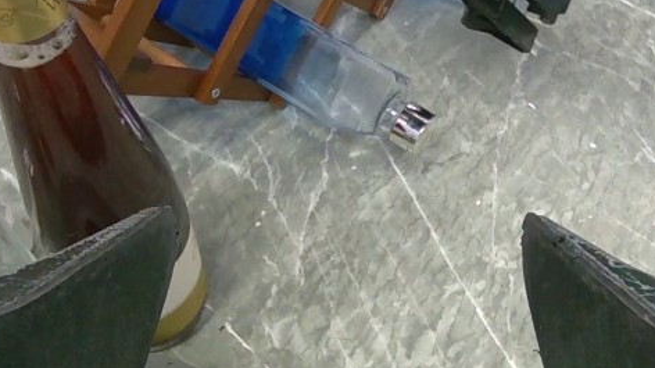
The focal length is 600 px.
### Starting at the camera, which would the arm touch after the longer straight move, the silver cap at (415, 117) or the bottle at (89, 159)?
the silver cap

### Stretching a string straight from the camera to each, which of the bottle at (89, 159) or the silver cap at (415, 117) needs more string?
the silver cap

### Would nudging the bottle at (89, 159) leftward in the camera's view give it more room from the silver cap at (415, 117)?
yes

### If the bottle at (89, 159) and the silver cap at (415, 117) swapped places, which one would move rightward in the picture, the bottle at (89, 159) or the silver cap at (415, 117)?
the bottle

